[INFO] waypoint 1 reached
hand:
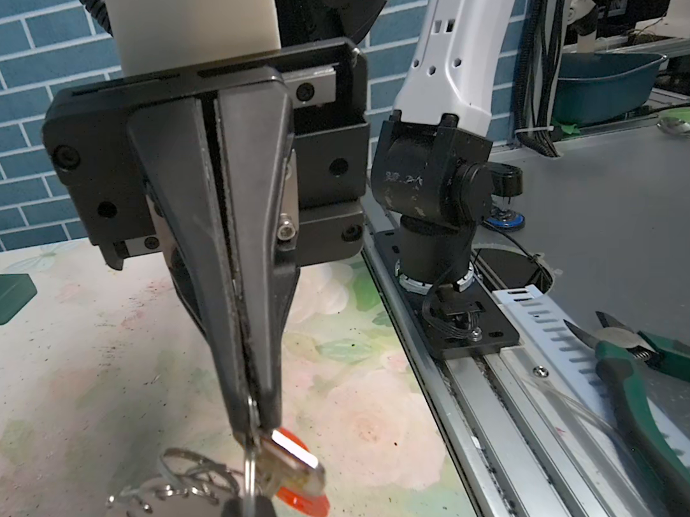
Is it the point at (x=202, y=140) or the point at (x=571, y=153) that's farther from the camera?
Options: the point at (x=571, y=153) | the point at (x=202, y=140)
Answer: the point at (x=571, y=153)
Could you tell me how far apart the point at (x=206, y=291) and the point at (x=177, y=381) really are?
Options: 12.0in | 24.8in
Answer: 12.0in
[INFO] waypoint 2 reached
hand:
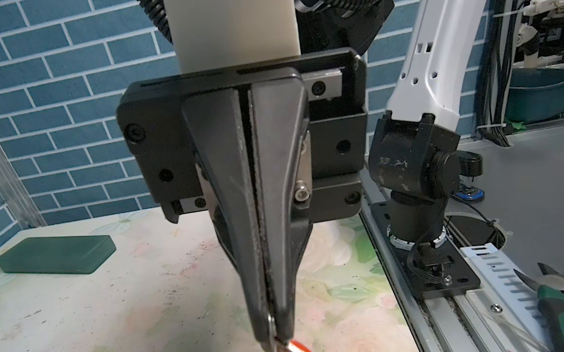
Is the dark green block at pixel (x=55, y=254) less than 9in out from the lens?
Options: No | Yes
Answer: No
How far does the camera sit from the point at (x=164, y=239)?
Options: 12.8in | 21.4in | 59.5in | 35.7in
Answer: 21.4in
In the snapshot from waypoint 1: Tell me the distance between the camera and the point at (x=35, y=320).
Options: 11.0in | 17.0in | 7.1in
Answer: 17.0in
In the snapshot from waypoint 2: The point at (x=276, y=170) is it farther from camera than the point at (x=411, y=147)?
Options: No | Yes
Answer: No
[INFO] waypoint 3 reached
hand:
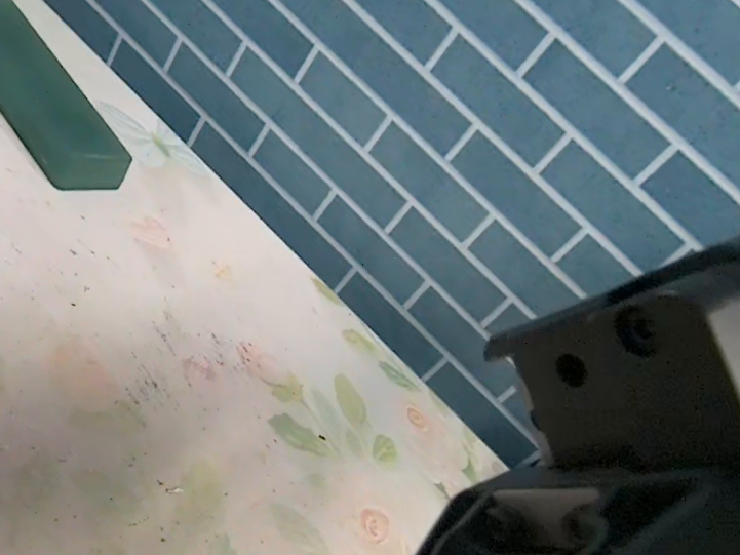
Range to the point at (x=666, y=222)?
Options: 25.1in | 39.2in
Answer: 25.1in
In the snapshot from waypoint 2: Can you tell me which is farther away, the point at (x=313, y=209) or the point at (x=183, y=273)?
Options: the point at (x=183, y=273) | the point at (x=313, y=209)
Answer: the point at (x=183, y=273)
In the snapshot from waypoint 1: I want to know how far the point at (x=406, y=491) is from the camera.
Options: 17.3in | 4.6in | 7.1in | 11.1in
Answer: 11.1in
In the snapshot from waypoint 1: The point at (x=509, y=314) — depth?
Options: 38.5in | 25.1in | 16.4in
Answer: 16.4in
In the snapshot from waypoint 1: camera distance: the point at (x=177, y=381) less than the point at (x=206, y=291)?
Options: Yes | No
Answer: No
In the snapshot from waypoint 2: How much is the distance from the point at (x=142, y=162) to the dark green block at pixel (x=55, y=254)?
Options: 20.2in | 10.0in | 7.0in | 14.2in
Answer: 20.2in
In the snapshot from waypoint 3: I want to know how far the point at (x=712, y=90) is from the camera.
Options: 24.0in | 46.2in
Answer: 24.0in
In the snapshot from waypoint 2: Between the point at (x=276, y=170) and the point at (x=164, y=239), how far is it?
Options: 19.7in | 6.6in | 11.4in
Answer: 19.7in
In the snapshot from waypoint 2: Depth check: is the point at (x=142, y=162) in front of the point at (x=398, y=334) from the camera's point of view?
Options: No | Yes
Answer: Yes
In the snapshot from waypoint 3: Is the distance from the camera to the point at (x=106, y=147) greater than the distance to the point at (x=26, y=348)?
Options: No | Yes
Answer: Yes
